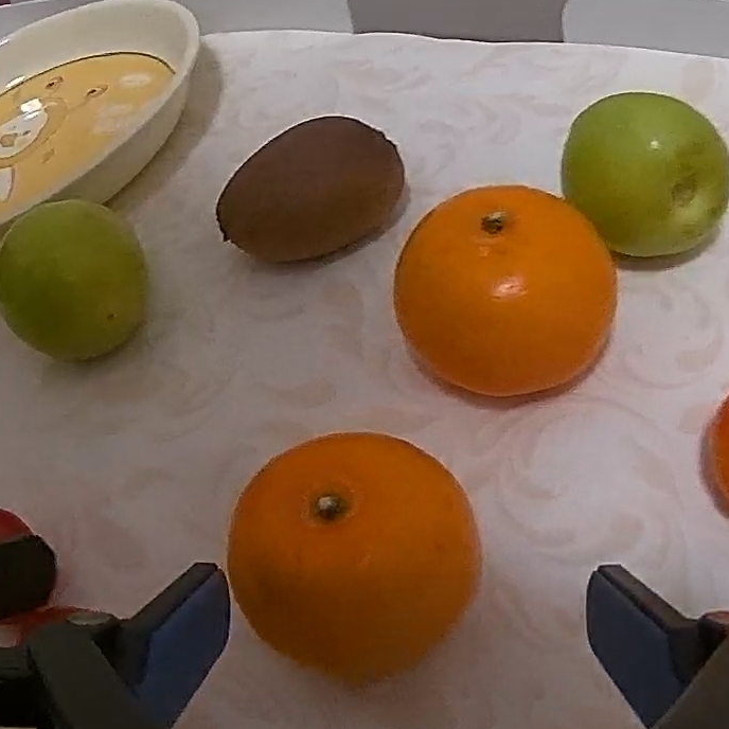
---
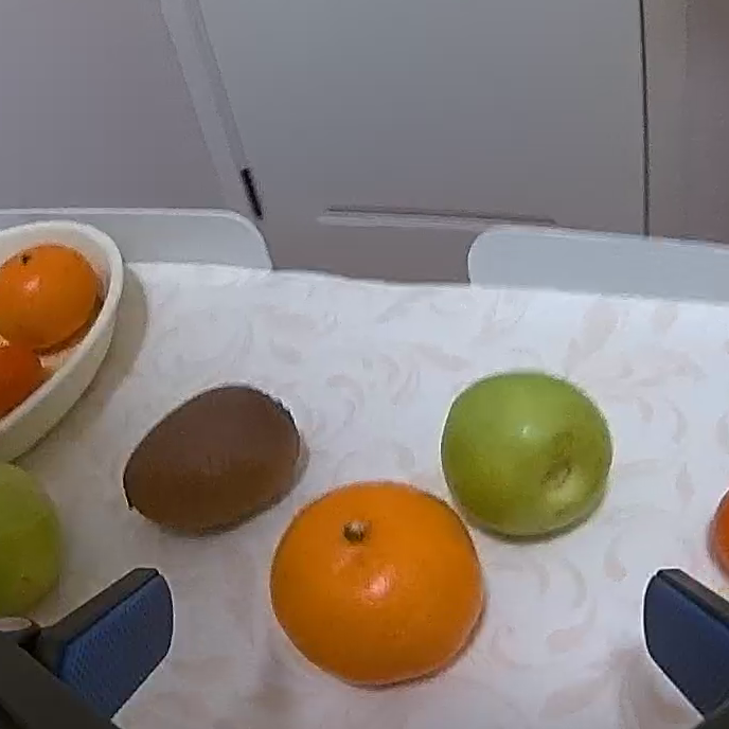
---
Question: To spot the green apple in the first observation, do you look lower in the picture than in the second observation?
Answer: no

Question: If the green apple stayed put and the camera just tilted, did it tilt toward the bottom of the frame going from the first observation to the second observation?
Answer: no

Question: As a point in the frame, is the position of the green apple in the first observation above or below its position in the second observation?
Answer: above

